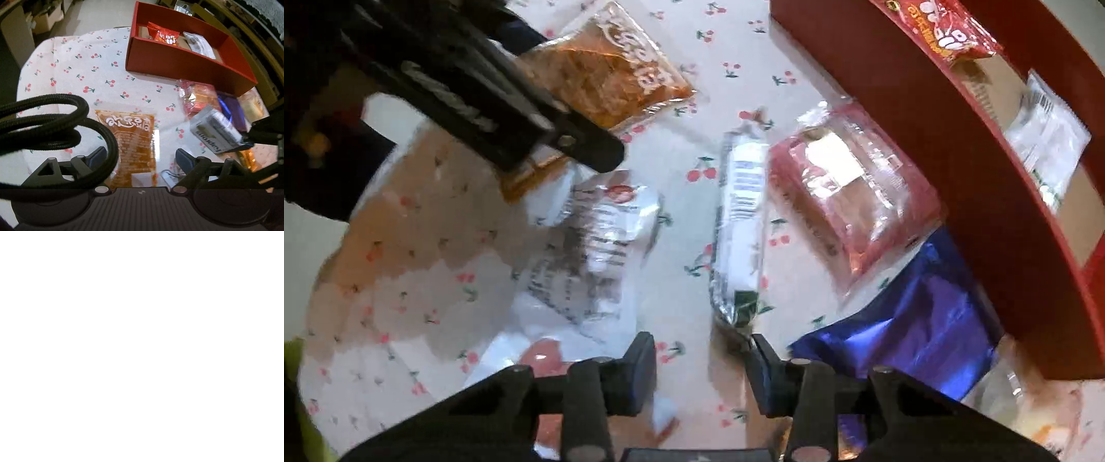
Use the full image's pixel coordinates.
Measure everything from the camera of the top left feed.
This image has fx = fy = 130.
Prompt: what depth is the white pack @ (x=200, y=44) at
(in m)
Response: Around 0.262 metres.

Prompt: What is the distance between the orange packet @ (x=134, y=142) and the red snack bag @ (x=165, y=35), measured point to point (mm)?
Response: Around 237 millimetres.

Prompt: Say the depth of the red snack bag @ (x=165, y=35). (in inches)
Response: Around 9.6 inches.

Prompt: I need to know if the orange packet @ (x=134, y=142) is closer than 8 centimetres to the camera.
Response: No.

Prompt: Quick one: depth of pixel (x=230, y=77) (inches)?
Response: Around 8.2 inches.

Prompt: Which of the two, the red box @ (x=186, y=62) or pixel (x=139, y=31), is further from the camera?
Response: Pixel (x=139, y=31).

